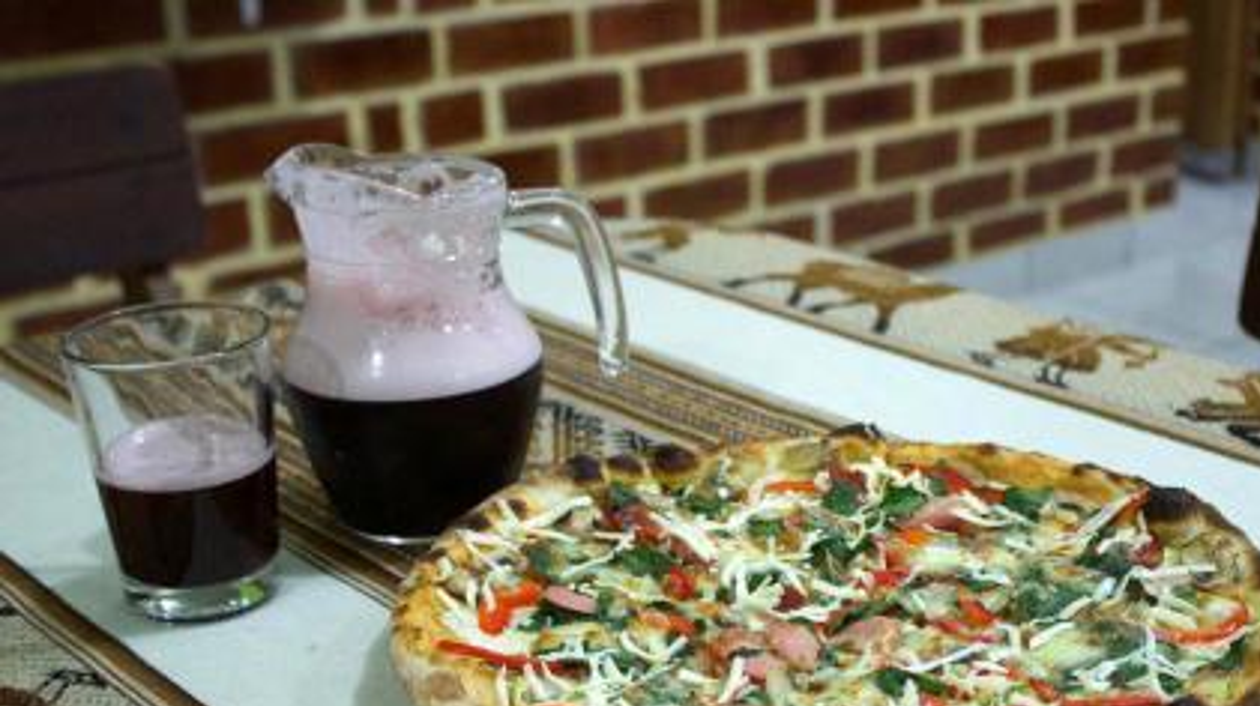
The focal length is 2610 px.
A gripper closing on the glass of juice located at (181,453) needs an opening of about 6.5 cm.
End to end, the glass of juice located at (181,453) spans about 11.3 cm.
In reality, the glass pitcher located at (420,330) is 12.2 cm wide.
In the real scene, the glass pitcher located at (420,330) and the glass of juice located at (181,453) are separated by 9.8 cm, point to point.
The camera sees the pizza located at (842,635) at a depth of 87.8 cm.
